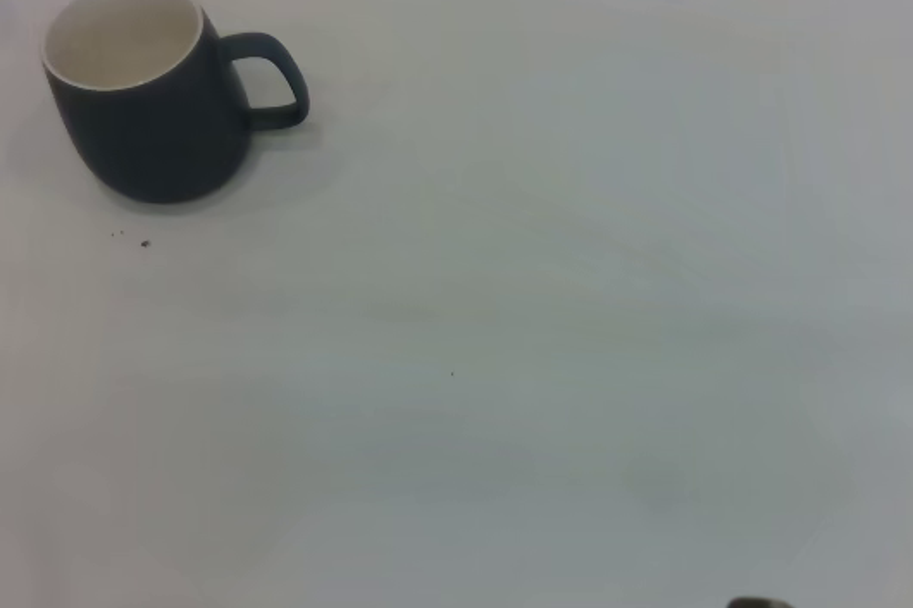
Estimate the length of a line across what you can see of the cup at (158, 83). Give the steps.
True size ≈ 9.6 cm
Endpoints: (76, 149), (218, 36)
Size in the image = √((218 - 76)² + (149 - 36)²) = 181 px
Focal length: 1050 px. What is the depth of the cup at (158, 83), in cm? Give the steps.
Depth = focal length × true size / size in the image = 1050 × 9.6 / 181 = 55.7 cm
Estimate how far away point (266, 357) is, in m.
0.53
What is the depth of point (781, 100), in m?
0.60
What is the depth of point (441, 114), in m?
0.60
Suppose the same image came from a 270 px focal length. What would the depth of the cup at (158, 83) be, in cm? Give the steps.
Depth = focal length × true size / size in the image = 270 × 9.6 / 181 = 14.3 cm
